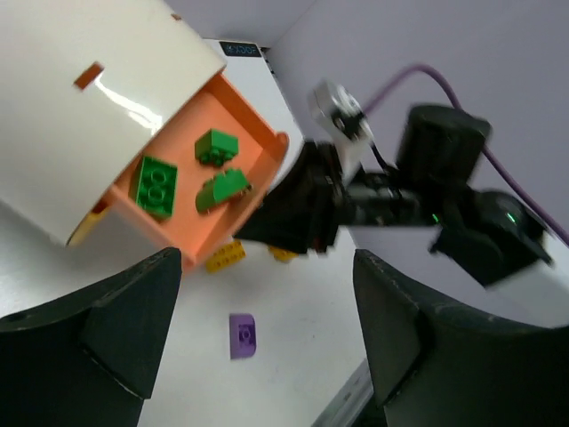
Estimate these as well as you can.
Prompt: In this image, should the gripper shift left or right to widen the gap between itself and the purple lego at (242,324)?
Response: right

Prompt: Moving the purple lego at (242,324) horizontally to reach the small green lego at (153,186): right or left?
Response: left

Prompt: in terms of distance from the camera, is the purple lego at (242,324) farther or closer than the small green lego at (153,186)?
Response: farther

